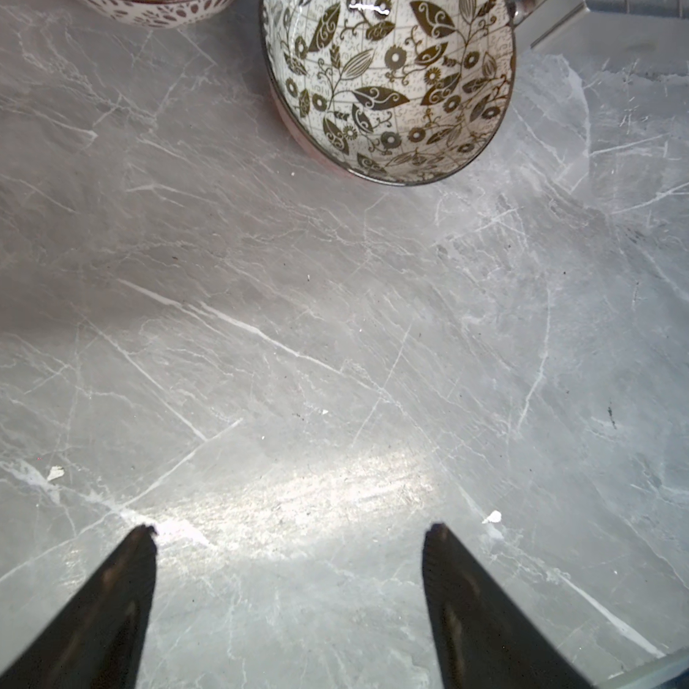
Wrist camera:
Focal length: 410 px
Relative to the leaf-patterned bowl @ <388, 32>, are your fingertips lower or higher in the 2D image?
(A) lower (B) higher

A

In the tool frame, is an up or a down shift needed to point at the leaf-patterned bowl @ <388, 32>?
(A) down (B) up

B

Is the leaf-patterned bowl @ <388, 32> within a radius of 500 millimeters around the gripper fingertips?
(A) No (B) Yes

B

